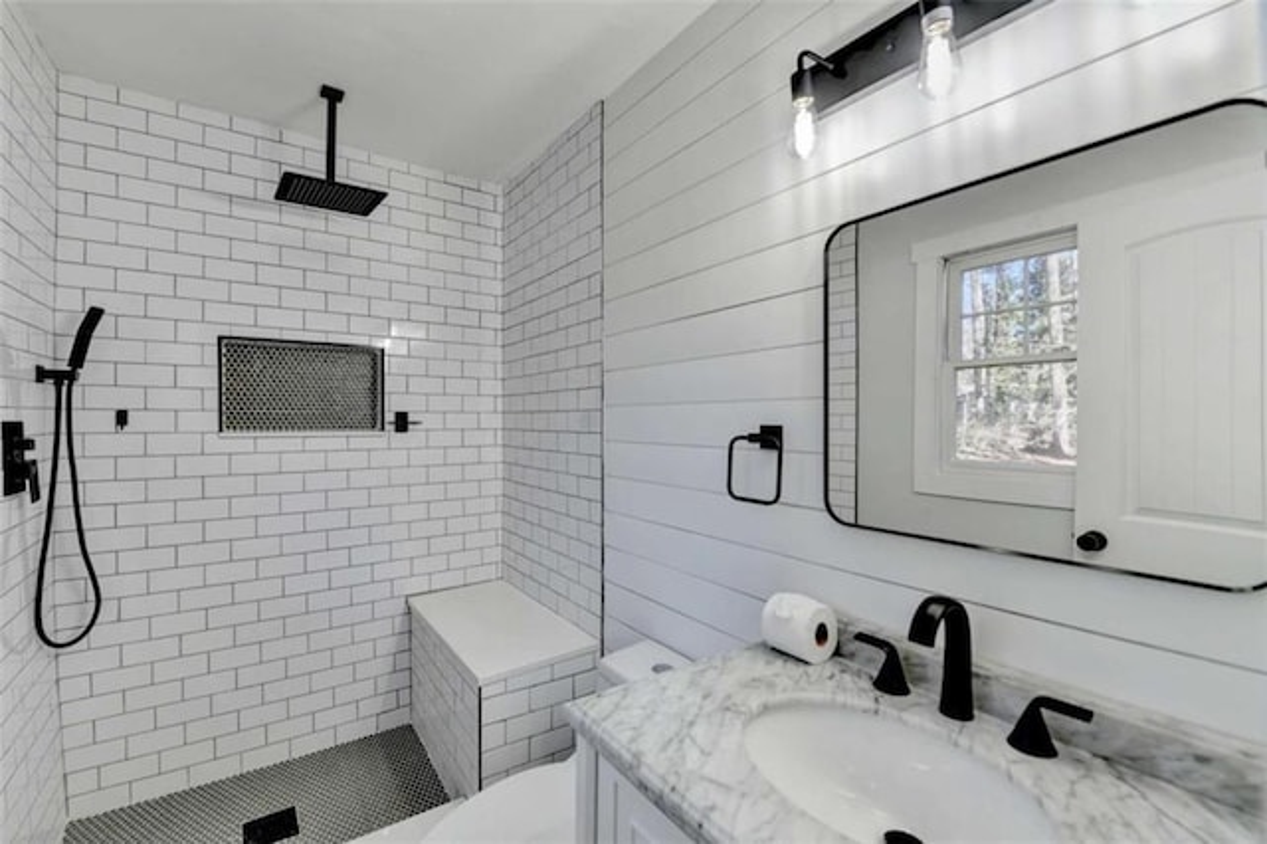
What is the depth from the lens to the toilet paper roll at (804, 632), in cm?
127.0
